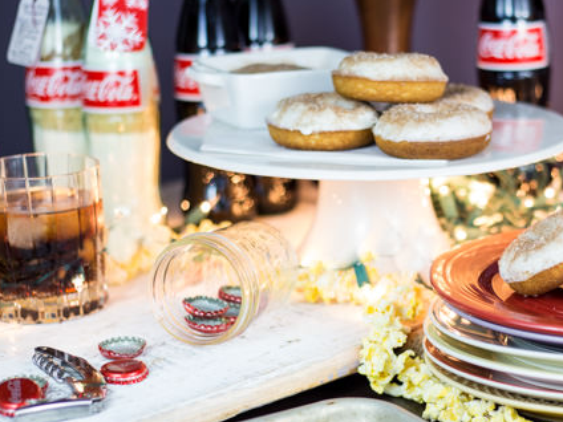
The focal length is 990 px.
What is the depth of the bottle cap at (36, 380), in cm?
86.1
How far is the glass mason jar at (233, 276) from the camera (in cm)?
97.7
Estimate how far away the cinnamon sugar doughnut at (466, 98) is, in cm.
112.1
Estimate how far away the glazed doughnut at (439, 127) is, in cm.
100.0
